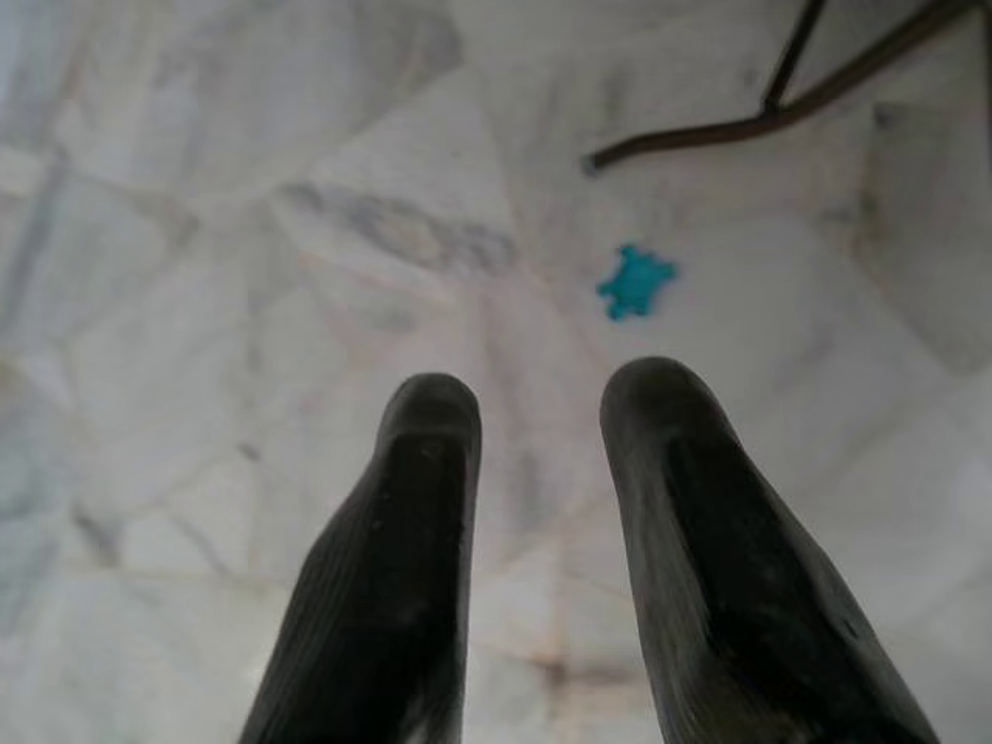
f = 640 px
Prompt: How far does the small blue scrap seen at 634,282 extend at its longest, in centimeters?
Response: 10.0 centimeters.

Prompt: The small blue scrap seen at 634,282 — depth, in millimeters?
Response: 771 millimeters.

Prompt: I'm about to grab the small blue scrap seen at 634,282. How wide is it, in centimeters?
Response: 6.4 centimeters.

